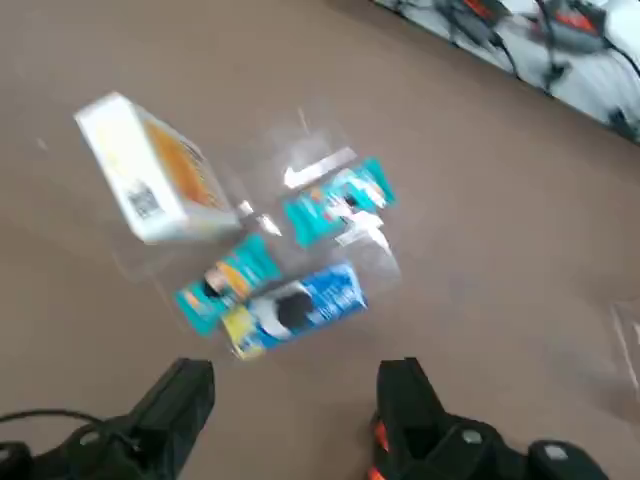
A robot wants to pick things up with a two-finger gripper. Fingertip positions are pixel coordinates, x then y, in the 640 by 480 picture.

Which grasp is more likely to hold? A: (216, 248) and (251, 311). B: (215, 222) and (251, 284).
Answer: A

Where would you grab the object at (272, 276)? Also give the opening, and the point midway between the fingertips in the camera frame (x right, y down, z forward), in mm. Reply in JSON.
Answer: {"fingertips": [[214, 259], [249, 304]], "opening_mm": 71, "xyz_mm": [-111, 47, 476]}

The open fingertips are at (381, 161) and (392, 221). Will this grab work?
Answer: No

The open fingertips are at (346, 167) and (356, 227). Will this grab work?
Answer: Yes

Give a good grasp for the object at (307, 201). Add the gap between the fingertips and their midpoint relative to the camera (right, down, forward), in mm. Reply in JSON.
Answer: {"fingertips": [[323, 176], [352, 233]], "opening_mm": 77, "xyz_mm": [18, -48, 474]}

